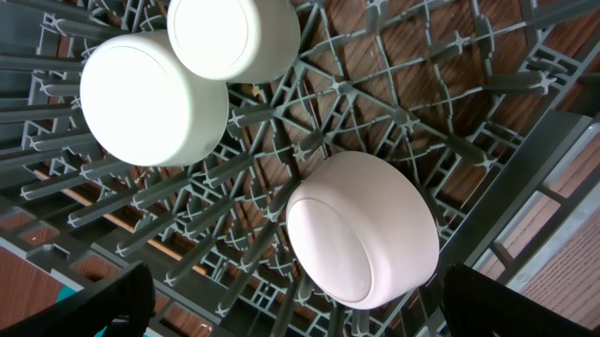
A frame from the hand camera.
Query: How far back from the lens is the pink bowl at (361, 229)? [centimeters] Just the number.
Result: 18.4
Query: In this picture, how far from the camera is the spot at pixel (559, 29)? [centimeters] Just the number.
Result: 23.0
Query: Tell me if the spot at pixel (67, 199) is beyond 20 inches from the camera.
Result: Nope.
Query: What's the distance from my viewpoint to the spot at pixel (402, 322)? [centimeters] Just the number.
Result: 28.8
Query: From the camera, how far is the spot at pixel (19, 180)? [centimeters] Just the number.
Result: 35.0
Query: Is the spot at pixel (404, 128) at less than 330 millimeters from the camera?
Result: Yep.
